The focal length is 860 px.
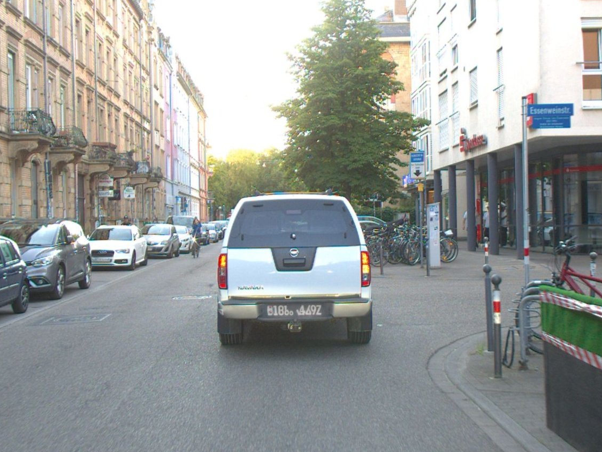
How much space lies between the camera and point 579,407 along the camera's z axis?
594cm

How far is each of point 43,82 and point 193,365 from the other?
93.8 feet

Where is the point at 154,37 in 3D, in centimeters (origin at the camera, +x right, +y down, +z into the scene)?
(-1169, -1435, 6899)

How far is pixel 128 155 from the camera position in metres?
49.9

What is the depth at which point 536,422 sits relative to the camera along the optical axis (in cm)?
656

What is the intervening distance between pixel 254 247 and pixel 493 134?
764 inches

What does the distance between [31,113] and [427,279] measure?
16892mm

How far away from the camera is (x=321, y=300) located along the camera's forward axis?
9.48 meters

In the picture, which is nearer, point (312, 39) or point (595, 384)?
point (595, 384)

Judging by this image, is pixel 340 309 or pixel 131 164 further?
pixel 131 164

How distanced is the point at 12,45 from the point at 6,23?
0.91 meters

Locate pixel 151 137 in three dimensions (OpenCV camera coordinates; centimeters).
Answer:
(-1168, -658, 6758)

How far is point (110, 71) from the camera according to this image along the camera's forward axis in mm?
51016

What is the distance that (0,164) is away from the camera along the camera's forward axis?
29705 millimetres

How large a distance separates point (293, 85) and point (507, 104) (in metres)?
22.1

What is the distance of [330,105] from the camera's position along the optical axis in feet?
148

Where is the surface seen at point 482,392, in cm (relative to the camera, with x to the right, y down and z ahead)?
(161, 140, 764)

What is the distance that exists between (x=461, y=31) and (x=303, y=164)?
15.7 meters

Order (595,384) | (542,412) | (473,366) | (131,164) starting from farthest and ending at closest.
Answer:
(131,164)
(473,366)
(542,412)
(595,384)

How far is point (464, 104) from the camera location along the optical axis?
104ft

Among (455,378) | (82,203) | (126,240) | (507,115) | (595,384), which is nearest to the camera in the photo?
(595,384)

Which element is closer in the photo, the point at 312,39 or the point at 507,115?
the point at 507,115

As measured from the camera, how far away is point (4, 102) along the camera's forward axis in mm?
29998
